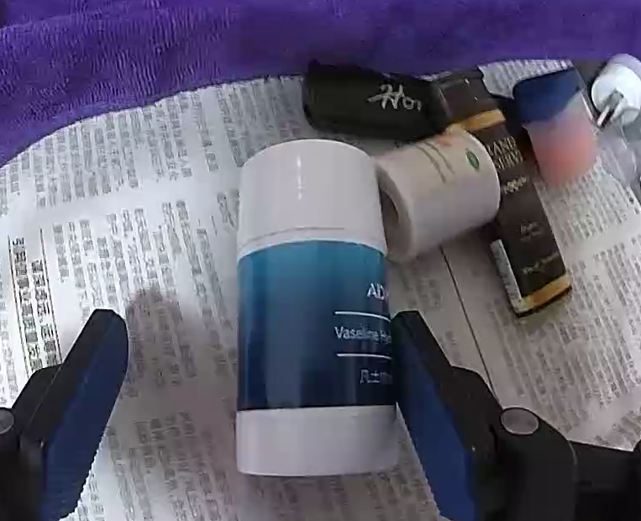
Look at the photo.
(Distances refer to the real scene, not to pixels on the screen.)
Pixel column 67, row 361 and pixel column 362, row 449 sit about 6.1 cm from each other.
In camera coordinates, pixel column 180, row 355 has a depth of 12.9 cm.
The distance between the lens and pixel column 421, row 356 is 9.9 cm.
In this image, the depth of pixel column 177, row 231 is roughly 13.9 cm.
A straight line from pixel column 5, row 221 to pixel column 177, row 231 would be 5.1 cm long.
